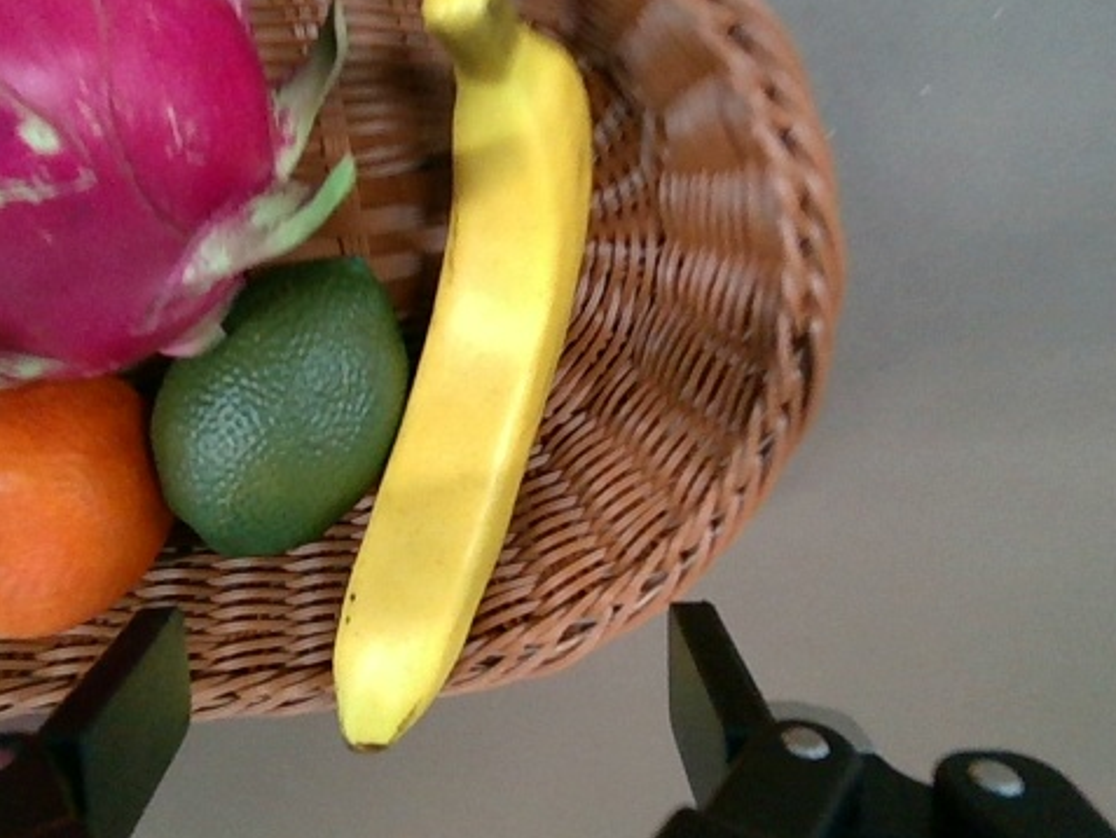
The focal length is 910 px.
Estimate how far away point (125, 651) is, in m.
0.134
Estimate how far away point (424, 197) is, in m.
0.271
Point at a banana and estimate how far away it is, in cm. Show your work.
Pixel: (520, 129)
Endpoints: (422, 711), (518, 16)
Apparent size = √((518 − 422)² + (711 − 16)²) = 702 px
Physical size ≈ 17.5 cm
Distance = focal length × physical size ÷ apparent size = 910 × 17.5 ÷ 702 = 22.7 cm
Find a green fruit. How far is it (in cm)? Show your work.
Pixel: (272, 424)
Endpoints: (184, 520), (387, 300)
Apparent size = √((387 − 184)² + (520 − 300)²) = 299 px
Physical size ≈ 8.0 cm
Distance = focal length × physical size ÷ apparent size = 910 × 8.0 ÷ 299 = 24.3 cm
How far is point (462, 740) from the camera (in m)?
0.347
